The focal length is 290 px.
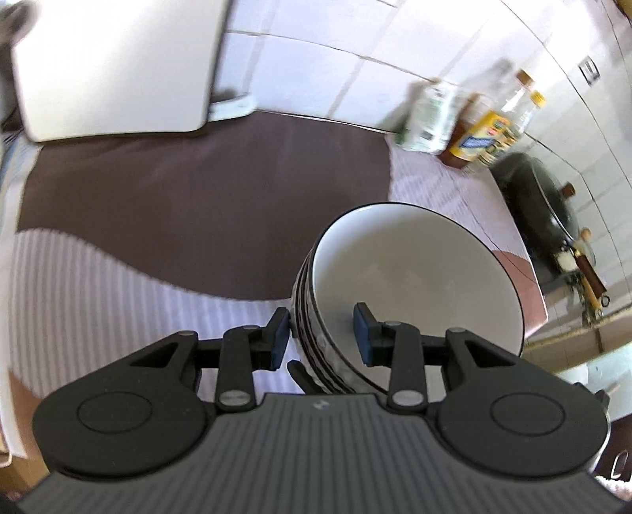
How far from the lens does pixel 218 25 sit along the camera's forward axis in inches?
8.90

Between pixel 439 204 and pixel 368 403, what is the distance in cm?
46.3

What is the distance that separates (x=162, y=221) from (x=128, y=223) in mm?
39

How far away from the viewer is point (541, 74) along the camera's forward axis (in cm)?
39.3

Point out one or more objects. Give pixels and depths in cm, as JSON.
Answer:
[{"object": "tiled wall", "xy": [356, 51], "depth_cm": 34.4}, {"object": "white board", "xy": [115, 67], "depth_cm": 21.5}, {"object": "dark pan", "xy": [541, 194], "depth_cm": 52.6}]

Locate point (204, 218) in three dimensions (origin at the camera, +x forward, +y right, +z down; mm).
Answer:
(295, -123, -31)

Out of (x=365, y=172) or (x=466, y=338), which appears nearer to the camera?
(x=466, y=338)

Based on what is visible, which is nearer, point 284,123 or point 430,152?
point 284,123

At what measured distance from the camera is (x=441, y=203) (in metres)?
0.472

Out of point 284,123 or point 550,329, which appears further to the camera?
point 550,329

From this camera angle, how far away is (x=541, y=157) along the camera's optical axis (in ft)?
2.307

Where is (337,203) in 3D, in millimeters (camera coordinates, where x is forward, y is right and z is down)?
(376, 21, -56)

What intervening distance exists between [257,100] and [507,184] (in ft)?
2.101

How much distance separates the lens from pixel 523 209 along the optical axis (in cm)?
57.8

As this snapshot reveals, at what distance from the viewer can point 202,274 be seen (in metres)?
0.270

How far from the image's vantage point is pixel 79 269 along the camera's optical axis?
216mm

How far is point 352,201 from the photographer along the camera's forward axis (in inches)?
15.27

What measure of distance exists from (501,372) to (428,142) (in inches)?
19.16
